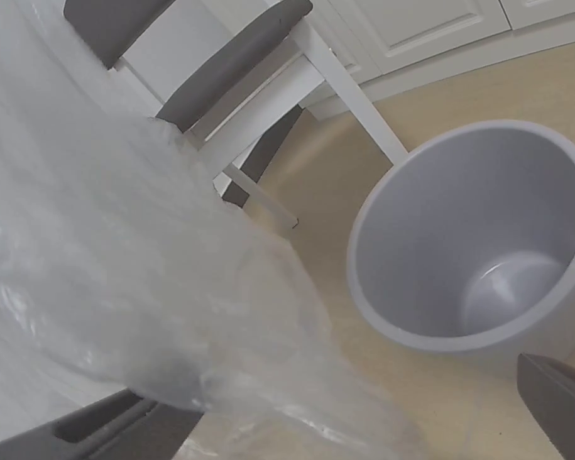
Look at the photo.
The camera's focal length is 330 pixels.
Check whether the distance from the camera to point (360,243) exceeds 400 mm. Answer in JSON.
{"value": false}

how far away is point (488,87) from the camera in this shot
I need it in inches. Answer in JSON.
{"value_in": 25}

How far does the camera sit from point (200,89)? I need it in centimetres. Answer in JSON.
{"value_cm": 33}

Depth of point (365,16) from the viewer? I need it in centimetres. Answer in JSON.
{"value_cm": 75}

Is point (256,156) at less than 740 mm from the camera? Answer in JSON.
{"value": false}

